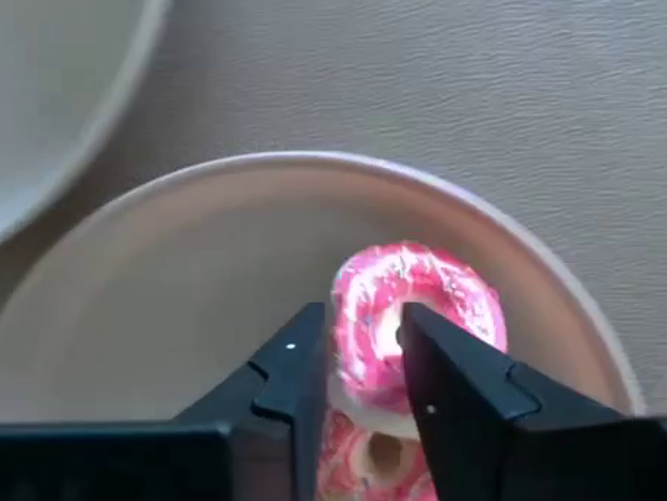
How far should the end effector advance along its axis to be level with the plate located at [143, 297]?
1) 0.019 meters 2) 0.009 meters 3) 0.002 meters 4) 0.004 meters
1
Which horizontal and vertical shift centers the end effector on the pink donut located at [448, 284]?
Right 0.016 meters, up 0.010 meters.
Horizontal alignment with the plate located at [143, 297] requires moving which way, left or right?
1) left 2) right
1
